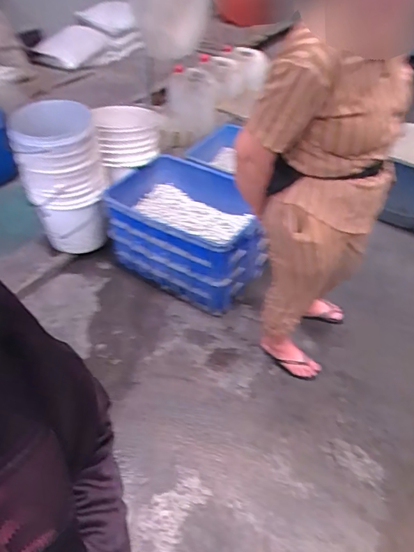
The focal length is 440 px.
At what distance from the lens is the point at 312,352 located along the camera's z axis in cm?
169.9

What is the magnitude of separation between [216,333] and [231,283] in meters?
0.20

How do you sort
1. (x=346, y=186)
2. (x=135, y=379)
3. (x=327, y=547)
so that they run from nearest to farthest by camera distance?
(x=346, y=186)
(x=327, y=547)
(x=135, y=379)

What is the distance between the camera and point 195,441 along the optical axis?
55.46 inches

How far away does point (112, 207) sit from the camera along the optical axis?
170.7 centimetres

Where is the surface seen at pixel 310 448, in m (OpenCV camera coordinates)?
(0.333, 0.556, 1.422)

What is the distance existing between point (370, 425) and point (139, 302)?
97.7 centimetres

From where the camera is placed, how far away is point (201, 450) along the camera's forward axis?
1394 millimetres

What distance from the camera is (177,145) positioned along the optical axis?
232.5cm

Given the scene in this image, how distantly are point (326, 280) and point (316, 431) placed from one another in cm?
51.3

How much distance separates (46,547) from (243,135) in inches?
32.43

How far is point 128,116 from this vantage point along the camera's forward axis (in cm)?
194.4

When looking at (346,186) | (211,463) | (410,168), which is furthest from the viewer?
(410,168)

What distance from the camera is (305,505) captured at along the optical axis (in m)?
1.29

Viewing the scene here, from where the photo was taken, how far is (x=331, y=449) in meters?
1.41

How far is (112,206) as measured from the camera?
5.600ft

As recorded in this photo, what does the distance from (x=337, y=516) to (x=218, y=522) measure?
0.34m

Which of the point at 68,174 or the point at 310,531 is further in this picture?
the point at 68,174

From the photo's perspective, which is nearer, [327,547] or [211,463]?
[327,547]

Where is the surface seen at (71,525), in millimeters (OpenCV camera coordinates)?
(-74, 137, 241)

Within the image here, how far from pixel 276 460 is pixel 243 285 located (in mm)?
688

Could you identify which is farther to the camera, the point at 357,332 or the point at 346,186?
the point at 357,332

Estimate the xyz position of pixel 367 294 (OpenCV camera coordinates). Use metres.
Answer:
(0.663, 0.078, 1.822)
